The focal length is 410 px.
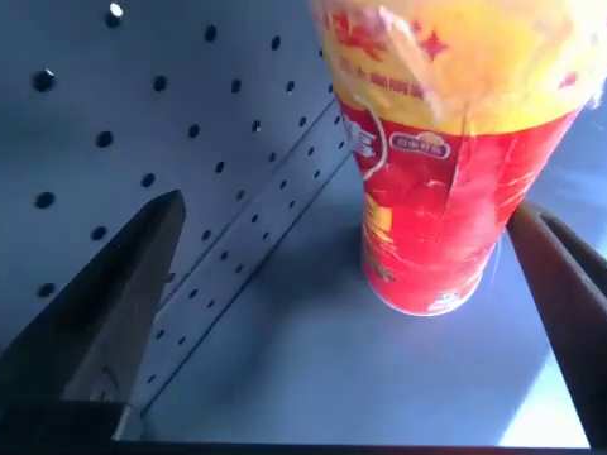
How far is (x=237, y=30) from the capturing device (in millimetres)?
148

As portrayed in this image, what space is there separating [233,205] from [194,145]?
0.147 ft

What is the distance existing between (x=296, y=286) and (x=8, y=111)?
0.166 metres

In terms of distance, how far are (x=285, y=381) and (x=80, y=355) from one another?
0.161 m

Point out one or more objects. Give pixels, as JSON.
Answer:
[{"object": "can", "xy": [452, 164]}]

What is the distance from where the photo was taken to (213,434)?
0.212m

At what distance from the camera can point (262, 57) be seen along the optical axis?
16.5cm

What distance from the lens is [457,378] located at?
8.07 inches

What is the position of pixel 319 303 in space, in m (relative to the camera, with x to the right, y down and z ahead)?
(0.009, 0.043, 0.233)

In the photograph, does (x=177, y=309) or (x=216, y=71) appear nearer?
(x=216, y=71)

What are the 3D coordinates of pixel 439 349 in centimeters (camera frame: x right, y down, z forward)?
(7.1, 6.4, 21.2)

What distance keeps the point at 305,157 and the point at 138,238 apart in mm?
139

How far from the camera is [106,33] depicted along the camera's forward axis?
113 millimetres

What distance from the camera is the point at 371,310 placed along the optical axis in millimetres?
227

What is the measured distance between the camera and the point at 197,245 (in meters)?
0.191

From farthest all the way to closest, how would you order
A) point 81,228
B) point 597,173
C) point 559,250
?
point 597,173
point 81,228
point 559,250

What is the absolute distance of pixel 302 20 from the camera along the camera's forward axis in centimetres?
17.1

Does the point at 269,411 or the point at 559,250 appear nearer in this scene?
the point at 559,250
